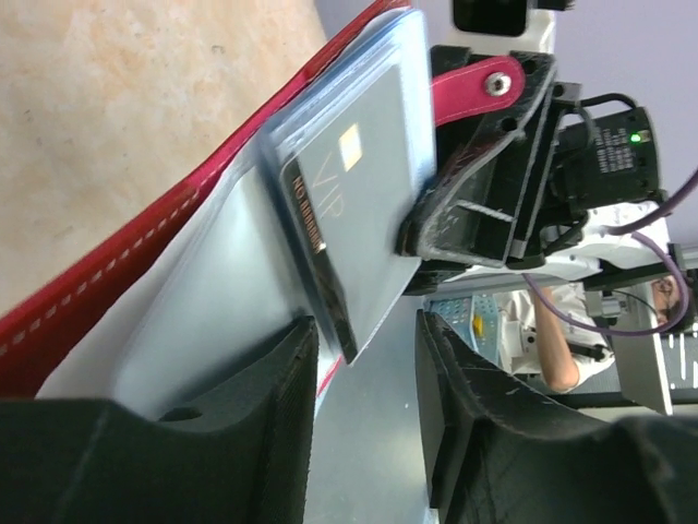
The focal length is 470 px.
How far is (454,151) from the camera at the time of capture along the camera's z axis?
0.649 ft

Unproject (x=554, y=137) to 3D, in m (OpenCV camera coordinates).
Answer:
(0.102, -0.062, 0.228)

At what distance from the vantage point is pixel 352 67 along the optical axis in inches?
4.74

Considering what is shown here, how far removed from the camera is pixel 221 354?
0.350 ft

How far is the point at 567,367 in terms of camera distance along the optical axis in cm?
131.0

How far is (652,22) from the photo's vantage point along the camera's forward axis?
0.568 metres

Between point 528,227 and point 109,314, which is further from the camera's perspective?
point 528,227

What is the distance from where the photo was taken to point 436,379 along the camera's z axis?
0.098 meters

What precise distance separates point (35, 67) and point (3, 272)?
115 mm

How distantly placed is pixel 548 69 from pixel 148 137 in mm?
258

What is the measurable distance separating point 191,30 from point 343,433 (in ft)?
1.356

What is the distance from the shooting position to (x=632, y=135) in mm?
269

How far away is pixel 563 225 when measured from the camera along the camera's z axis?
345 millimetres

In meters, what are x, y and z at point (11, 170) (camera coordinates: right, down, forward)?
(-0.170, -0.046, 0.244)

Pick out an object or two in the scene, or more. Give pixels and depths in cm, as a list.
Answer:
- grey credit card (361, 218): 14.2 cm

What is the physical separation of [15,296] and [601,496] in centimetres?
27.2

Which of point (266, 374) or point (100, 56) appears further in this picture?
point (100, 56)

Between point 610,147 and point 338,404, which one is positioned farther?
point 338,404
